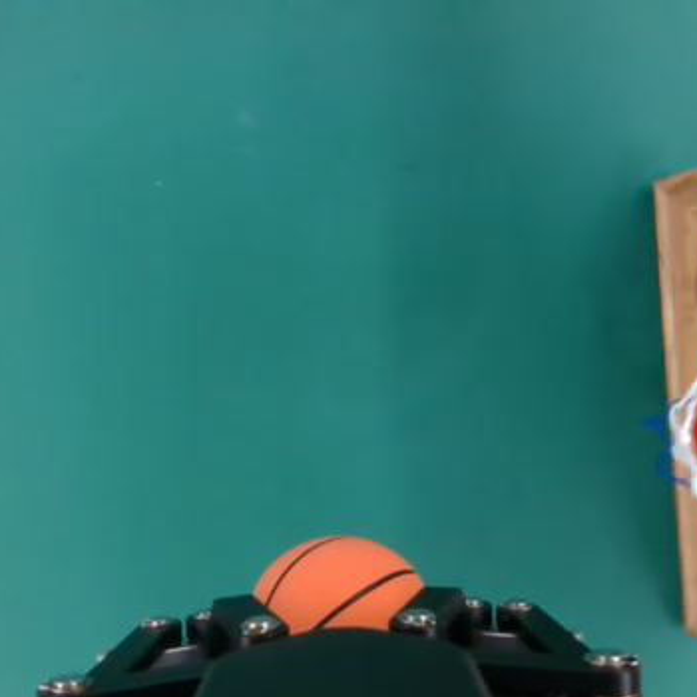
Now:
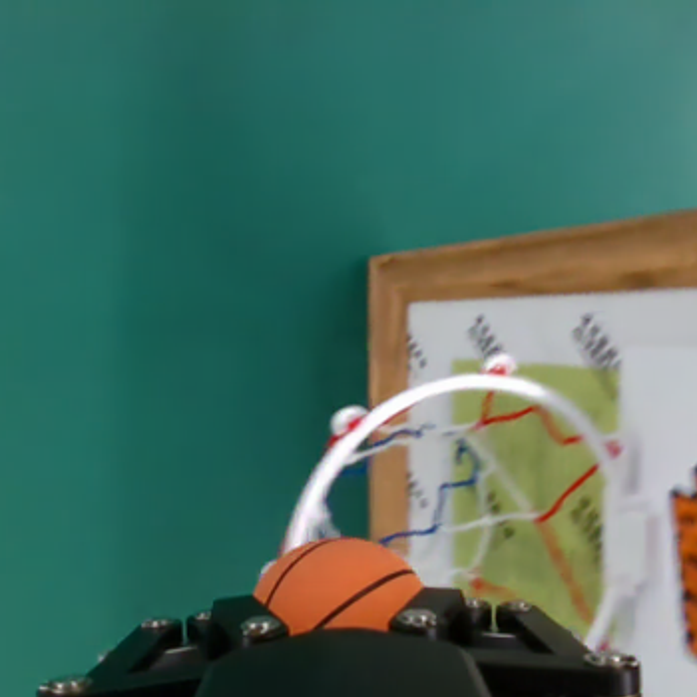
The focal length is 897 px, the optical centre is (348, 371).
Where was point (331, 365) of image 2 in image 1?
[613, 310]
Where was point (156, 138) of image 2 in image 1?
[417, 78]
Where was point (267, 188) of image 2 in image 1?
[536, 119]
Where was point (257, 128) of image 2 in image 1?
[522, 57]
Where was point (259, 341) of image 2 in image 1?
[536, 284]
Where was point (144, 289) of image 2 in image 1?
[412, 238]
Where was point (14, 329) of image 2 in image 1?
[285, 288]
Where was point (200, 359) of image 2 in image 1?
[474, 307]
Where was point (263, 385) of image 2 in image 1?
[543, 331]
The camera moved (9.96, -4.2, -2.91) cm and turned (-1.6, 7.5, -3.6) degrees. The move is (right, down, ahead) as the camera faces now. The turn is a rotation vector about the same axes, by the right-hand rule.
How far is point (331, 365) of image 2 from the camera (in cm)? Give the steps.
Match in image 1: (613, 310)
Lens distortion: small
Without the rotation = (613, 310) rotated by (1.6, -7.5, 3.6) degrees = (494, 300)
Shift in x = 494 - 331 = 163 px
Pixels from centre = 494 - 348 = 146 px
Depth = (focal length * move right - pixels from centre * move ahead) / shift = (897 * 9.96 - 146 * (-2.91)) / 163 = (8934.12 - (-424.86)) / 163 = 9358.98 / 163 = 57.4 cm
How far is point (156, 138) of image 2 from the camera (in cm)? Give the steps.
Match in image 1: (417, 78)
Lens distortion: small
Without the rotation = (417, 78) rotated by (1.6, -7.5, 3.6) degrees = (319, 52)
Shift in x = 319 - 156 = 163 px
Pixels from centre = 319 - 348 = -29 px
Depth = (focal length * move right - pixels from centre * move ahead) / shift = (897 * 9.96 - (-29) * (-2.91)) / 163 = (8934.12 - 84.39) / 163 = 8849.73 / 163 = 54.3 cm
